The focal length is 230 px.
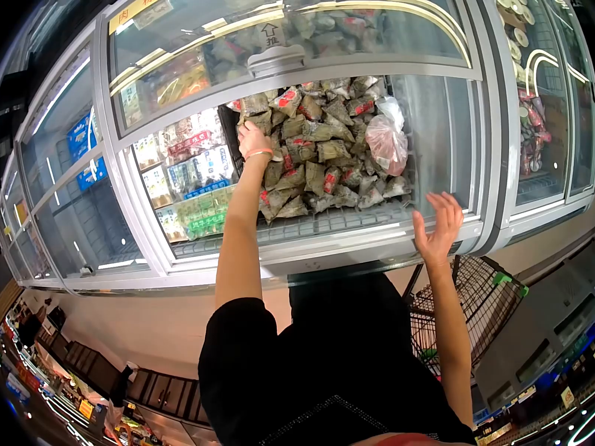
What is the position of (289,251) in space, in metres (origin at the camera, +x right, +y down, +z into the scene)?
(-0.014, 0.052, 0.413)

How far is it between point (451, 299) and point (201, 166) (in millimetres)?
732

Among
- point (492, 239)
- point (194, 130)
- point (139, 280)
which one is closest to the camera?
point (492, 239)

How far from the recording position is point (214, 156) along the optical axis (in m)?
0.640

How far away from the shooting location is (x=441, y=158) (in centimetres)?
43.4

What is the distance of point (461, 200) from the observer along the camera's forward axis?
1.392ft

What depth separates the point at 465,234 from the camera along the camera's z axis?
1.242ft

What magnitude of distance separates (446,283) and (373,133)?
40.1 centimetres

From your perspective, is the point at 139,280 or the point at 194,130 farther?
the point at 194,130

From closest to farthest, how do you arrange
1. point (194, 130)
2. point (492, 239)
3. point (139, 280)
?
point (492, 239) < point (139, 280) < point (194, 130)

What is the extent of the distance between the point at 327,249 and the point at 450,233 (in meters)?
0.223

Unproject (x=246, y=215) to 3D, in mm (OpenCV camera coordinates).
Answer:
(-84, -12, 372)

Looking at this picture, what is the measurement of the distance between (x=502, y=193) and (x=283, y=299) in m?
0.577

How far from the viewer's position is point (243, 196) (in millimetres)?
393

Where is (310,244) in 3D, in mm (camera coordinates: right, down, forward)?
(22, 39, 411)

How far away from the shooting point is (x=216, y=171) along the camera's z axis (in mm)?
662

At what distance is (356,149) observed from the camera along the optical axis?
64.1 cm

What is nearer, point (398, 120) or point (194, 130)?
point (398, 120)

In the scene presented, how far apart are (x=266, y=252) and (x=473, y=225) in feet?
1.384

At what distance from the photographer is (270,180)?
26.26 inches

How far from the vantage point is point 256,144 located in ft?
1.687

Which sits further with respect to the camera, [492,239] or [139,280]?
[139,280]

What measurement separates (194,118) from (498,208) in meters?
0.828
